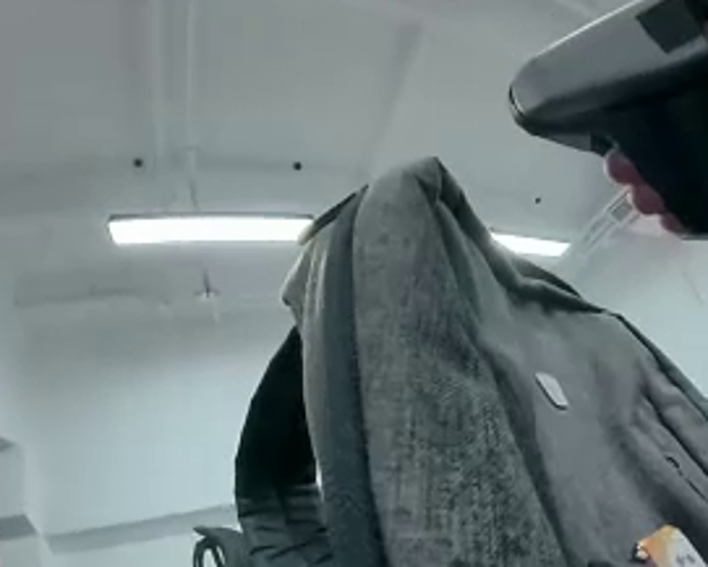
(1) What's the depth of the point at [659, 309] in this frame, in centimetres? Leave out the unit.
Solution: 321.9
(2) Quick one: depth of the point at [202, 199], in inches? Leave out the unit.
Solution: 115.6
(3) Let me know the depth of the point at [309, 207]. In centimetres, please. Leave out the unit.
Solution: 314.3
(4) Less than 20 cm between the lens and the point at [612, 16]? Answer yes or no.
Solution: yes
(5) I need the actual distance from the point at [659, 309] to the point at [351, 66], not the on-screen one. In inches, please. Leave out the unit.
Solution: 139.8
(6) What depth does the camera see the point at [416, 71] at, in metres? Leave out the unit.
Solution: 2.462
